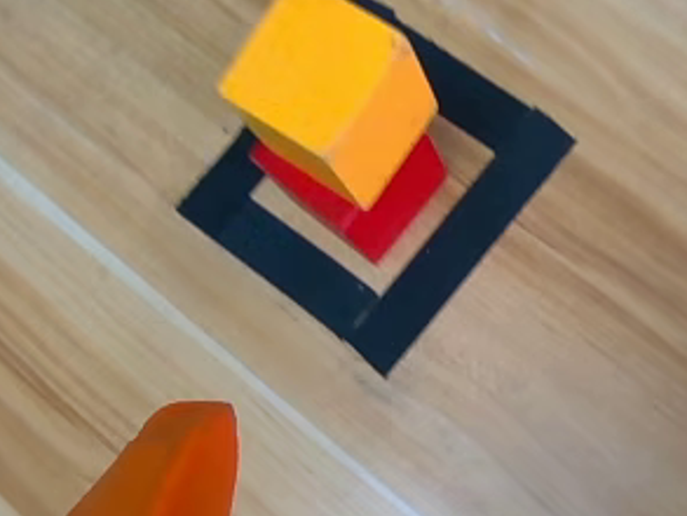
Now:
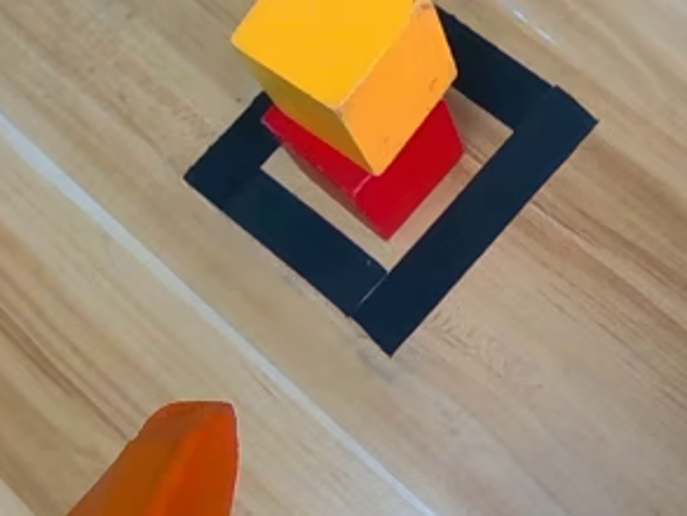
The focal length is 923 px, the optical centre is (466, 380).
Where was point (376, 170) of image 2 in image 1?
[364, 205]
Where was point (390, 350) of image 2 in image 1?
[384, 371]
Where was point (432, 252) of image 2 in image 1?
[421, 274]
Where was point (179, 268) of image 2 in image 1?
[176, 298]
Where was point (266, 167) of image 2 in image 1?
[255, 195]
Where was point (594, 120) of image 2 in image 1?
[572, 140]
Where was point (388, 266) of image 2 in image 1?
[379, 290]
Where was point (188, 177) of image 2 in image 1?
[181, 208]
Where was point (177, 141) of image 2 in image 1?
[168, 174]
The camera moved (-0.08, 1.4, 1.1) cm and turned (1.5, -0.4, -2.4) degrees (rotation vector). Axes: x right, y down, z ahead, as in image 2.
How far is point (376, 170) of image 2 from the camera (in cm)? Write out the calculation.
Same point in image 1: (364, 205)
Lens distortion: small
With the camera's turn undone = (364, 205) rotated by (-1.5, 0.4, 2.4) degrees = (378, 226)
Parallax in y = 226 − 170 = 56 px
Pixels from centre = 226 − 380 = -154 px
Depth = (focal length × move down − pixels from centre × move ahead) ÷ parallax = (923 × 1.4 − (-154) × 1.1) ÷ 56 = (1292.2 − (-169.4)) ÷ 56 = 1461.6 ÷ 56 = 26.1 cm
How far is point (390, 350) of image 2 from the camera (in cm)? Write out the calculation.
Same point in image 1: (384, 371)
Lens distortion: small
With the camera's turn undone = (384, 371) rotated by (-1.5, 0.4, 2.4) degrees = (390, 392)
Parallax in y = 392 − 350 = 42 px
Pixels from centre = 392 − 380 = 12 px
Depth = (focal length × move down − pixels from centre × move ahead) ÷ parallax = (923 × 1.4 − 12 × 1.1) ÷ 42 = (1292.2 − 13.2) ÷ 42 = 1279 ÷ 42 = 30.5 cm
